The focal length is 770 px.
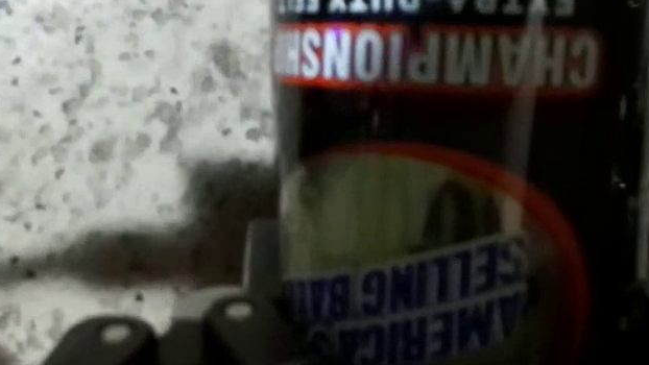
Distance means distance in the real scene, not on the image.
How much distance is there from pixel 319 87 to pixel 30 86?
80 mm

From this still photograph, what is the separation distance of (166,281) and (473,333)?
0.088 meters

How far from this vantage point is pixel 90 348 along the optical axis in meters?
0.110

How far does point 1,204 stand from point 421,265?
4.07 inches

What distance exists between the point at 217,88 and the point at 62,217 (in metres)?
0.047

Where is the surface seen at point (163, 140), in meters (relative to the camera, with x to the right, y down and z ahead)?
(-0.038, -0.010, 0.178)

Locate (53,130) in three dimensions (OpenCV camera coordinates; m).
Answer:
(-0.062, -0.012, 0.172)

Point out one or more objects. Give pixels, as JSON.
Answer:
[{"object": "clear can", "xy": [466, 112]}]

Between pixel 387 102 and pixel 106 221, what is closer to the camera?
pixel 387 102

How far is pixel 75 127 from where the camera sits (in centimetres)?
17.3

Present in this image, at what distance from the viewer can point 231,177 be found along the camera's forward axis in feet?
0.601

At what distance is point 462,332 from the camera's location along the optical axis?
12.1 cm

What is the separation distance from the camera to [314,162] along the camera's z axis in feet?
0.409

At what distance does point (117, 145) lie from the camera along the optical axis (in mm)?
175

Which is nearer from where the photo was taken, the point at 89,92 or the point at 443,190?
the point at 443,190

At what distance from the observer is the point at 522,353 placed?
0.404 feet

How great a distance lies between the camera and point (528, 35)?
11.4 cm
